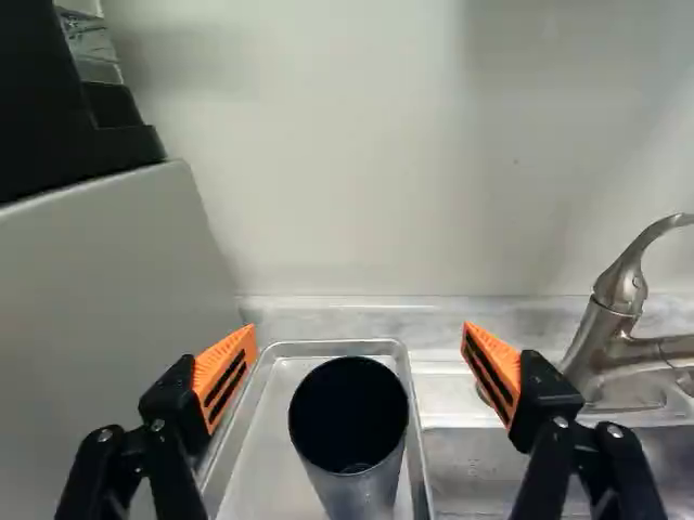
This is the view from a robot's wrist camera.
Measured from the camera, the metal tray at pixel x=271, y=446 is 32 cm away.
From the camera's viewpoint, the farther of pixel x=616, y=173 and pixel x=277, y=348 is pixel x=277, y=348.
The distance from the camera to pixel x=179, y=79 comes out to 31 cm.
